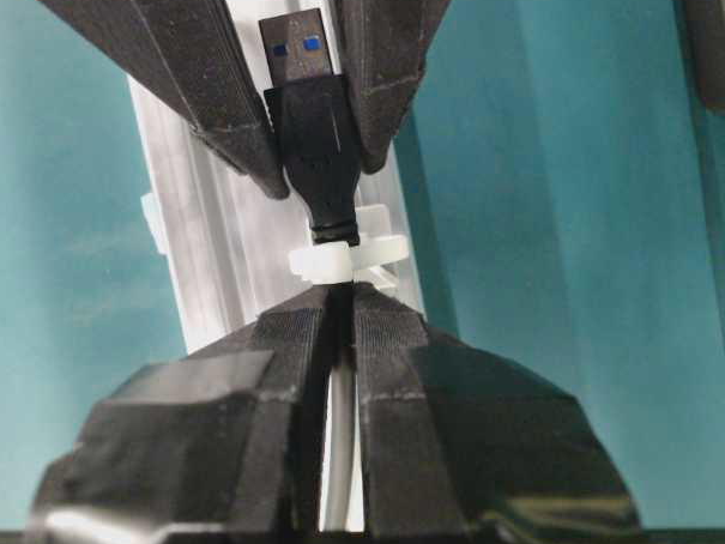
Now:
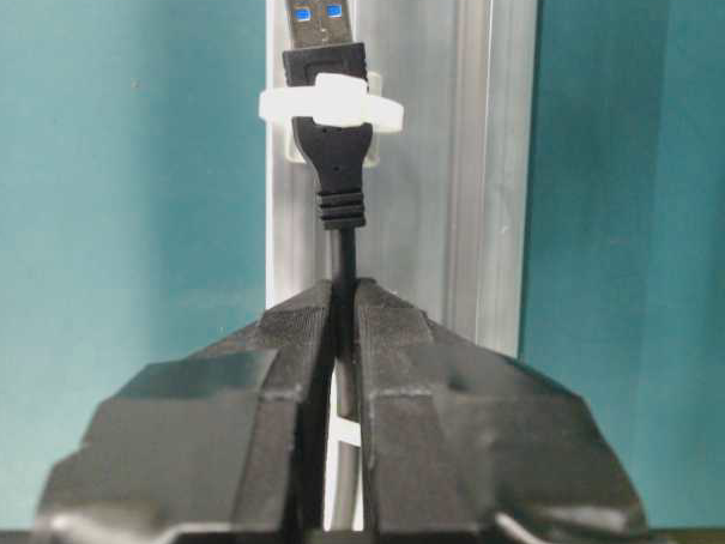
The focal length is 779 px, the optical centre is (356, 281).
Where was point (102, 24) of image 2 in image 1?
out of view
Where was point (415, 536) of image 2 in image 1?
on the gripper
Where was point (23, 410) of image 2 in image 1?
out of view
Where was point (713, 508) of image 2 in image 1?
[628, 374]
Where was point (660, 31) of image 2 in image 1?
out of view
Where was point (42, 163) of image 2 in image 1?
out of view
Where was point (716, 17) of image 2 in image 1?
out of view
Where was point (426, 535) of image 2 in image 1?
on the gripper
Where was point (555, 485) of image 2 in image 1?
on the gripper
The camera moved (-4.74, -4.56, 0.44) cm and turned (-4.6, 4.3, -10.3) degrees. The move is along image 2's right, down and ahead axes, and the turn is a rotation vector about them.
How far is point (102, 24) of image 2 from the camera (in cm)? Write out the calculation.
Match in image 1: out of view, so can't triangulate
Depth by eye: about 19.2 cm
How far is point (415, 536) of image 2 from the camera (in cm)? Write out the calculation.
Match in image 1: it moves with the camera, so can't triangulate
Depth by eye: about 7.6 cm
